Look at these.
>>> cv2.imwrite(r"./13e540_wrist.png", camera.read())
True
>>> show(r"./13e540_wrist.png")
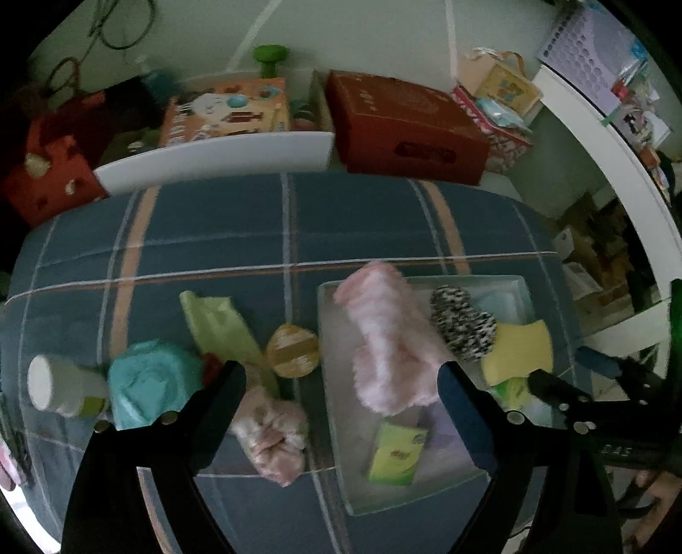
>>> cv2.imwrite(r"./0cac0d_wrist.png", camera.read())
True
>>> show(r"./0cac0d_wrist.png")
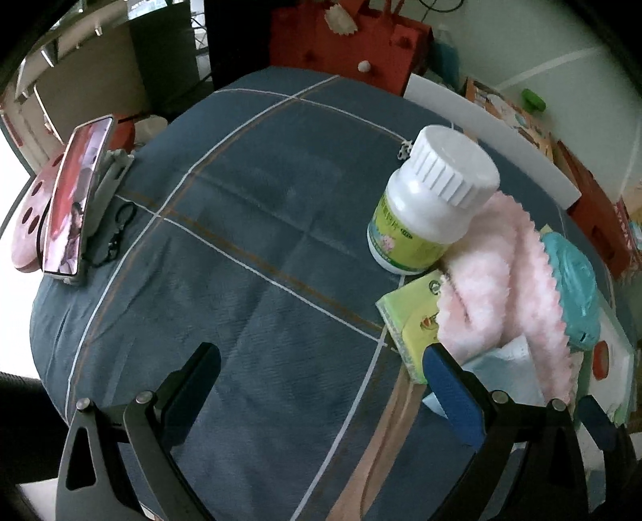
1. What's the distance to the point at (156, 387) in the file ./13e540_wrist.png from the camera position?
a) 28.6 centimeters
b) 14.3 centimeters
b)
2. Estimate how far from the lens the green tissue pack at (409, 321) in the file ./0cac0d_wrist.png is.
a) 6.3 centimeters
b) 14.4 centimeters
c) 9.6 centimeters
b)
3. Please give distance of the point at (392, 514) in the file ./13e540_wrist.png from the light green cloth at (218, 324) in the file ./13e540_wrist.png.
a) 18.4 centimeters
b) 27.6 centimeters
b)
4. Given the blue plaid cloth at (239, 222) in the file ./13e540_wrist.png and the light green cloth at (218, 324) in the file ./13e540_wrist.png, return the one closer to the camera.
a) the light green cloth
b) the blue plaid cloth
a)
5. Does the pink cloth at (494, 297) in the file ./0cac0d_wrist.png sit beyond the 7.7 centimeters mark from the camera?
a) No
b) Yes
b)
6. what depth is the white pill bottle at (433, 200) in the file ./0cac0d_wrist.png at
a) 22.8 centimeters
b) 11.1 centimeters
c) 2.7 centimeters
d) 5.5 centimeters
b)
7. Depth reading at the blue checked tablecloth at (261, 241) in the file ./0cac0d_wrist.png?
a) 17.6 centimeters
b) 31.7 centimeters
a)
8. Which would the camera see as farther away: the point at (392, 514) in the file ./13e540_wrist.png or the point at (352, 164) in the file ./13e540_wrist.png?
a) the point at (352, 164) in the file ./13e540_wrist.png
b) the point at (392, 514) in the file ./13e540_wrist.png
a)
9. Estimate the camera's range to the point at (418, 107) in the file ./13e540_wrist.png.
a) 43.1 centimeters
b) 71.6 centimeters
a)
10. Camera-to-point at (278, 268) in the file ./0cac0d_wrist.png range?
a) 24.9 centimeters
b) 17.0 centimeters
b)
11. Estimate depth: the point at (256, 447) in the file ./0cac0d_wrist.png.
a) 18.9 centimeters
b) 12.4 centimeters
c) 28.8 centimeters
b)
